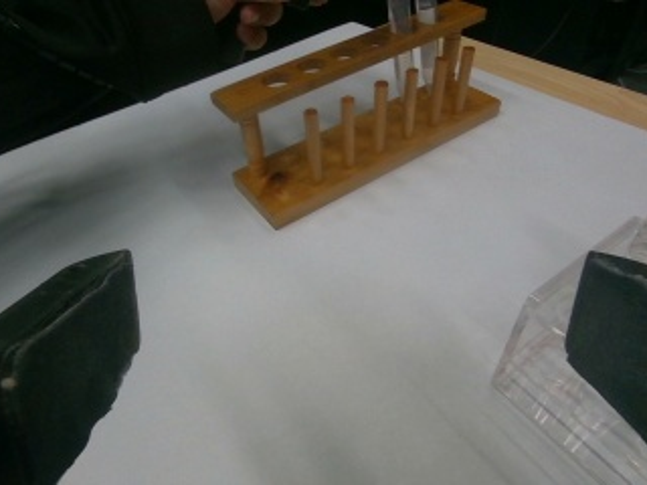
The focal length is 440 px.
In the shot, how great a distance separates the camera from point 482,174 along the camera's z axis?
349 millimetres

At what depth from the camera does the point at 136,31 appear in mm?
257

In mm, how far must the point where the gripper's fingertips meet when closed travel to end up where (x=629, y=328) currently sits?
60

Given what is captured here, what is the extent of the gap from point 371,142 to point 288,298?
156 millimetres

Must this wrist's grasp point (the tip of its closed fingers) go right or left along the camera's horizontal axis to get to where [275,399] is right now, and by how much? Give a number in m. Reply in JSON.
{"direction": "left", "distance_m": 0.030}

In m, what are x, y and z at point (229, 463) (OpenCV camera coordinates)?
(-0.046, 0.107, 0.210)

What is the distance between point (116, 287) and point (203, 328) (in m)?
0.198

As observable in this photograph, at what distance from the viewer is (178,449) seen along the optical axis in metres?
0.215

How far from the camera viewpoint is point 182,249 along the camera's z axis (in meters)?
0.314

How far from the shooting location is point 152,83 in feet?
0.920

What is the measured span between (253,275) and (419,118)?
203 millimetres

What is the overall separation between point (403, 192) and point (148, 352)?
0.212 meters

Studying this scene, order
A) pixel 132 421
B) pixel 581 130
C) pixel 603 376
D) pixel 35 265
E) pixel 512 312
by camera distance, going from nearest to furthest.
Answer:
pixel 603 376 → pixel 132 421 → pixel 512 312 → pixel 35 265 → pixel 581 130

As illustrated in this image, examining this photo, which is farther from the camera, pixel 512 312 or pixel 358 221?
pixel 358 221

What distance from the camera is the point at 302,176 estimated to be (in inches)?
13.35

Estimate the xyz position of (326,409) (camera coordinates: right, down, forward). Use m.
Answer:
(0.001, 0.086, 0.227)

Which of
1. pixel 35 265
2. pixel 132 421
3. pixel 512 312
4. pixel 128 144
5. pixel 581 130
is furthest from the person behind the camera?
pixel 128 144

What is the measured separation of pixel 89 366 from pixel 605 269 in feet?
0.294

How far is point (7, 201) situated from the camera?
366mm

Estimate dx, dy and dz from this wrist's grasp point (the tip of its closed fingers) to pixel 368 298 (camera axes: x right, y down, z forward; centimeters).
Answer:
(2.4, 2.6, 16.2)

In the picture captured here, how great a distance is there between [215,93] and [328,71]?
0.080 meters

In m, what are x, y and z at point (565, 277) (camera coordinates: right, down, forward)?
(0.099, 0.015, 0.184)

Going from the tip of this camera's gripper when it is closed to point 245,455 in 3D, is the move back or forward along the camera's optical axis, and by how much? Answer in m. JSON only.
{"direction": "forward", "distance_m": 0.099}

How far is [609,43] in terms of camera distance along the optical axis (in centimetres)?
143.6

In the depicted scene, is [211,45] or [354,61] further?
[354,61]

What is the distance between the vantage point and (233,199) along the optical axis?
35.0cm

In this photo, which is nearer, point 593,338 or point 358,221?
point 593,338
